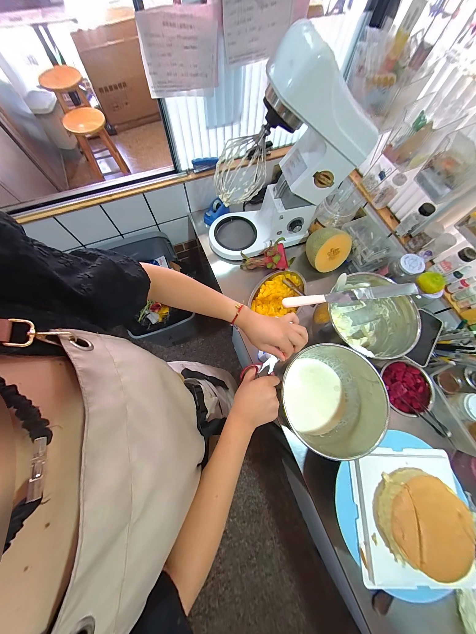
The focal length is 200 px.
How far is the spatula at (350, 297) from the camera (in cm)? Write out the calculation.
Edges: (282, 306), (417, 287)
Real size ≈ 35.3 cm
Size in pixels = √((417 - 282)² + (306 - 287)²) = 136 px
Distance from the camera = focal length × real size / size in pixels = 200 × 35.3 / 136 = 51.9 cm
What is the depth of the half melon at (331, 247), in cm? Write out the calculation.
Edges: (305, 248), (351, 248)
Real size ≈ 16.8 cm
Size in pixels = 351 - 305 = 46 px
Distance from the camera = focal length × real size / size in pixels = 200 × 16.8 / 46 = 73.0 cm
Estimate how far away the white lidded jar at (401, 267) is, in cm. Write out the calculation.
Edges: (377, 271), (425, 263)
Real size ≈ 16.0 cm
Size in pixels = √((425 - 377)² + (271 - 263)²) = 49 px
Distance from the camera = focal length × real size / size in pixels = 200 × 16.0 / 49 = 65.3 cm
